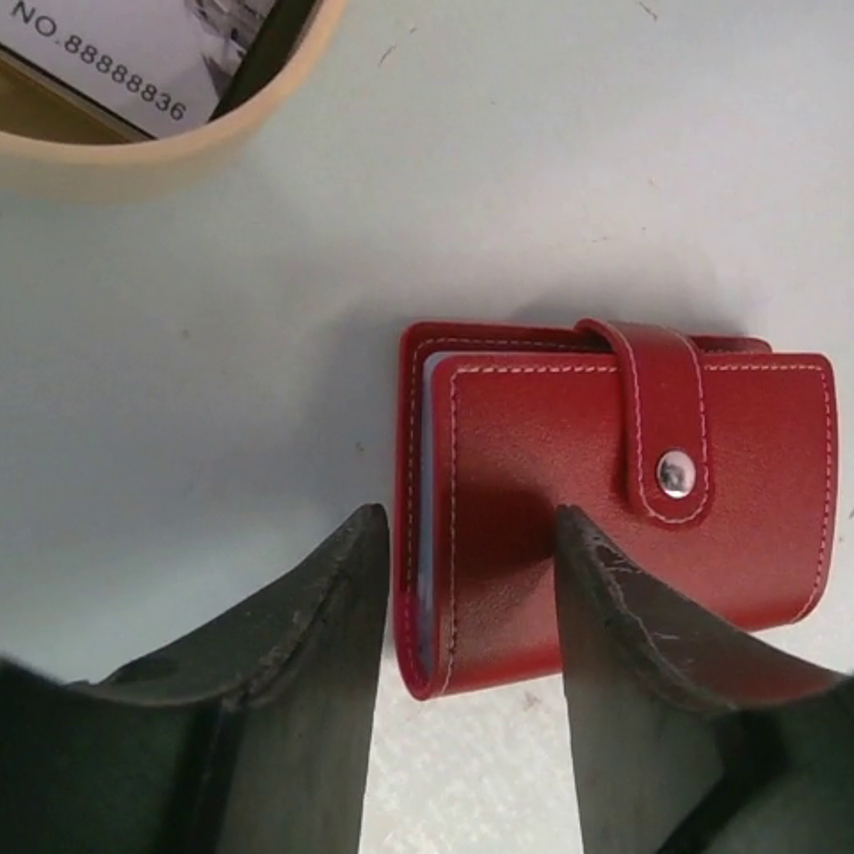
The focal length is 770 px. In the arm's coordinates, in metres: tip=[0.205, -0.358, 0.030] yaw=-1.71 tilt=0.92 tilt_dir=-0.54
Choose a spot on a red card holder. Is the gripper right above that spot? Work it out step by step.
Red card holder: at (637, 422)
Where the gripper would land: (469, 520)
Gap right in the picture ≈ 0.034 m
Gap up in the picture ≈ 0.018 m
Picture right, in the arm's axes = (cos(yaw), sin(yaw)) = (cos(-1.71), sin(-1.71)) = (-0.139, -0.990)
Picture up, in the arm's axes = (-sin(yaw), cos(yaw)) = (0.990, -0.139)
Move = gap right × picture right + gap up × picture up = 0.034 × (-0.139, -0.990) + 0.018 × (0.990, -0.139) = (0.013, -0.036) m
New position = tip + move = (0.205, -0.358) + (0.013, -0.036) = (0.218, -0.394) m
Length of the move = √(0.013² + (-0.036)²) = 0.038 m
Lined up (within 0.02 m)? 0.038 ≥ 0.02, so no
